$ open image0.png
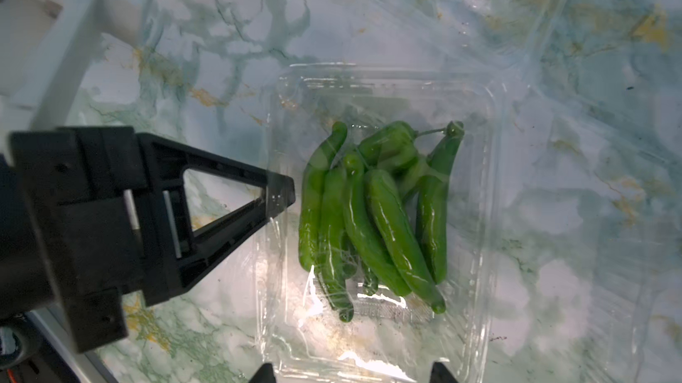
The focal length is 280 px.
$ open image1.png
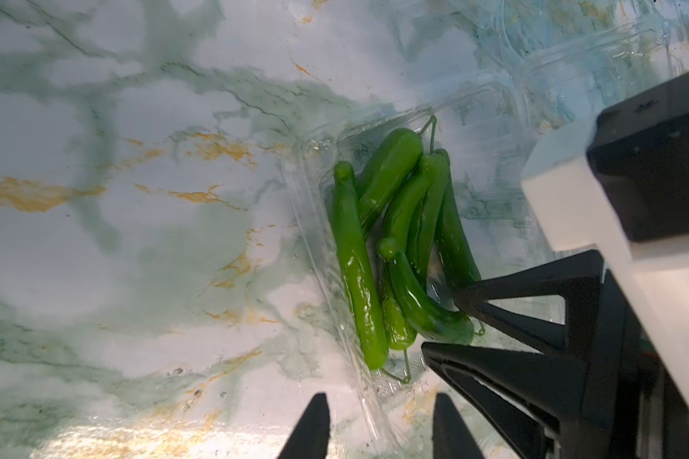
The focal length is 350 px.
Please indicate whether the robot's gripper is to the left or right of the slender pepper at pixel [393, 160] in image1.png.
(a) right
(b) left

b

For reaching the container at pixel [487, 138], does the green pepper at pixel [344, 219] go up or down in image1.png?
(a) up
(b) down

a

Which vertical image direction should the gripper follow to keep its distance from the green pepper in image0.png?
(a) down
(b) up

a

